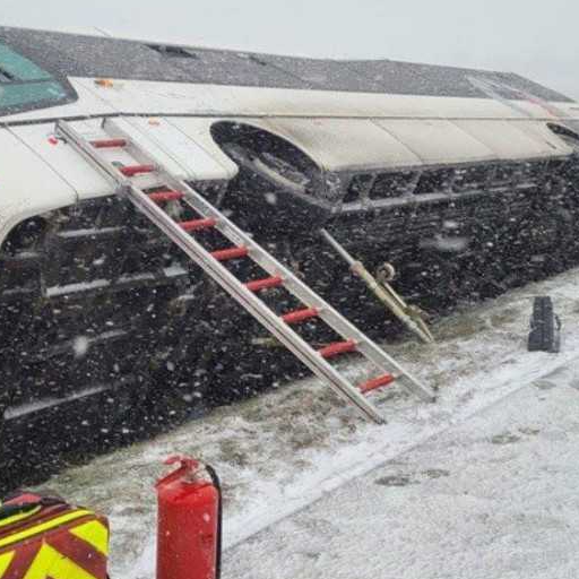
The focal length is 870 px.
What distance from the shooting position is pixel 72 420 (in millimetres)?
5046

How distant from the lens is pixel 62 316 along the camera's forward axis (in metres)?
4.59

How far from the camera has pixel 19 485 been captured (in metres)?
5.00

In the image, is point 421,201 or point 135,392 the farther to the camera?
point 421,201

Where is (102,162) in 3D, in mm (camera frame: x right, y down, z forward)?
(-968, -659, 4526)

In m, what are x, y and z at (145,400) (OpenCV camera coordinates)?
(-0.90, 0.70, 5.52)

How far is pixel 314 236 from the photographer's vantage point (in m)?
5.71

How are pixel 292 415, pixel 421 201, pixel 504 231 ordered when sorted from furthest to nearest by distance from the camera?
pixel 504 231, pixel 421 201, pixel 292 415

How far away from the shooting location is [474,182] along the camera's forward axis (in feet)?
22.8

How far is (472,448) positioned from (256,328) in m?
1.88

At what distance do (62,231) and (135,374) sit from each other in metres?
1.20

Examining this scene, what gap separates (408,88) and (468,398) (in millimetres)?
3906

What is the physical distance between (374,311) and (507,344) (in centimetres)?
125

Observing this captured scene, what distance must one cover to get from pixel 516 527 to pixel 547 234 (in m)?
5.76

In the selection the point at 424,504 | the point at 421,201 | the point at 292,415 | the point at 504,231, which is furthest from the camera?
the point at 504,231

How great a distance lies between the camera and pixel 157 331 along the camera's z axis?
516 cm

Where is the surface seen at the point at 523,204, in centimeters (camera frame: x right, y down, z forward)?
(214, -78, 791)

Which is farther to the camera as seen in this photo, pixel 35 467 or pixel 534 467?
pixel 35 467

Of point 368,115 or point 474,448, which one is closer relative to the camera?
point 474,448

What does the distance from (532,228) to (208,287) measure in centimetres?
452

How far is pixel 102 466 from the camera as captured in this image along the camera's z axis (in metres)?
4.65

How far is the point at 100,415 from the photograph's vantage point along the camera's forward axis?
17.0ft

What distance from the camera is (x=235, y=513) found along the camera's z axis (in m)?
3.86
